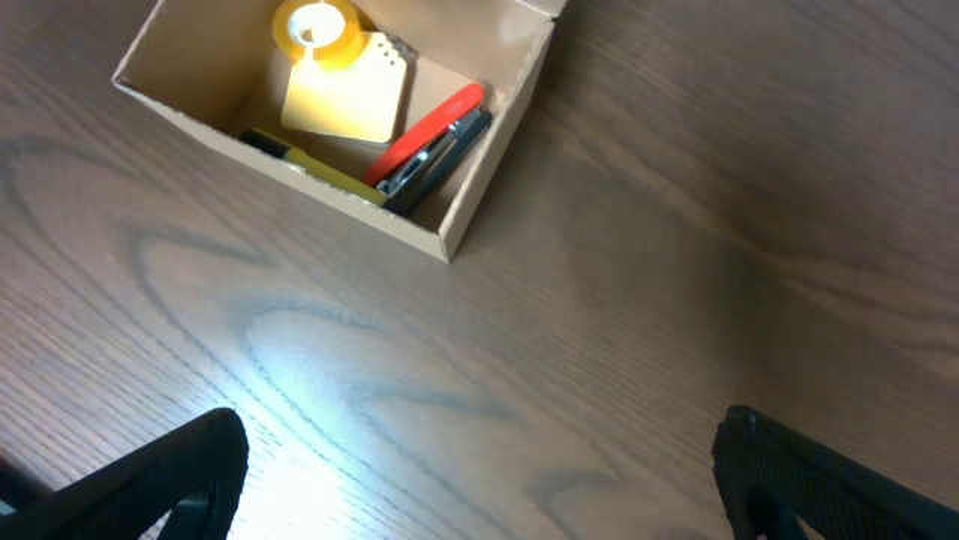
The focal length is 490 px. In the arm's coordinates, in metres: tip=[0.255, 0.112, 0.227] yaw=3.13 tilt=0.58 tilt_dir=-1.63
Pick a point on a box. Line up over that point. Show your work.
Box: at (201, 68)
Going straight down, the gripper lands at: (465, 373)
Error right in the picture ≈ -0.164 m
Error up in the picture ≈ 0.185 m
Picture right, in the arm's axes = (cos(yaw), sin(yaw)) = (cos(3.13), sin(3.13)) = (-1.000, 0.012)
Picture up, in the arm's axes = (-sin(yaw), cos(yaw)) = (-0.012, -1.000)
Move = error right × picture right + error up × picture up = -0.164 × (-1.000, 0.012) + 0.185 × (-0.012, -1.000) = (0.162, -0.187) m
Goal = tip + move = (0.255, 0.112) + (0.162, -0.187) = (0.417, -0.075) m
Length of the move = √(0.162² + (-0.187)²) = 0.247 m
Lined up before the move (within 0.02 m)? 0.247 ≥ 0.02, so no
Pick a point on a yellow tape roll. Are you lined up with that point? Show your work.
Yellow tape roll: at (318, 32)
Going straight down, the gripper lands at: (465, 373)
Error right in the picture ≈ -0.103 m
Error up in the picture ≈ 0.230 m
Picture right, in the arm's axes = (cos(yaw), sin(yaw)) = (cos(3.13), sin(3.13)) = (-1.000, 0.012)
Picture up, in the arm's axes = (-sin(yaw), cos(yaw)) = (-0.012, -1.000)
Move = error right × picture right + error up × picture up = -0.103 × (-1.000, 0.012) + 0.230 × (-0.012, -1.000) = (0.100, -0.231) m
Goal = tip + move = (0.255, 0.112) + (0.100, -0.231) = (0.355, -0.119) m
Length of the move = √(0.100² + (-0.231)²) = 0.252 m
Lined up (within 0.02 m)? 0.252 ≥ 0.02, so no
